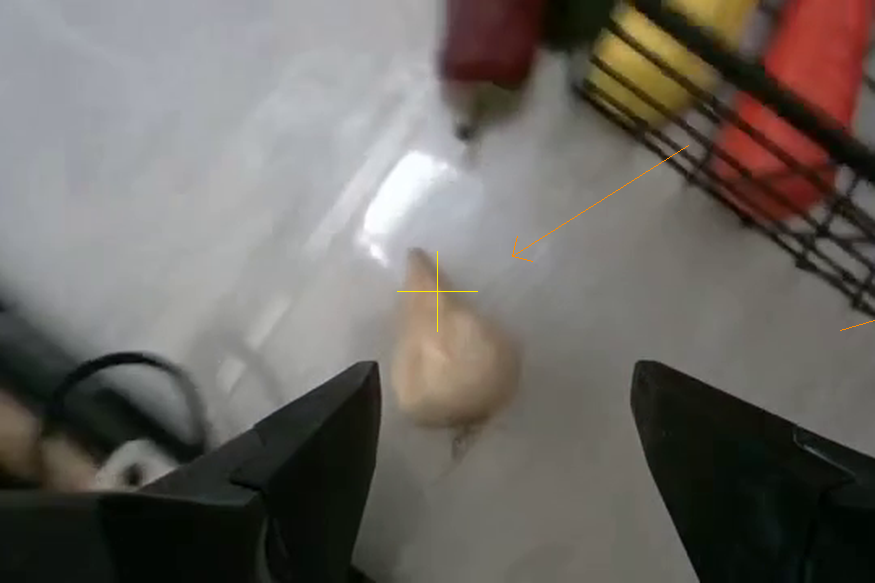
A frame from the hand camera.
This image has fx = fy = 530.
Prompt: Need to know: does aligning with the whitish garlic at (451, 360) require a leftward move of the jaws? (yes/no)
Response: Yes

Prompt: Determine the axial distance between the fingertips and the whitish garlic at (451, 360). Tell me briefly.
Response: Looks like 0.075 meters.

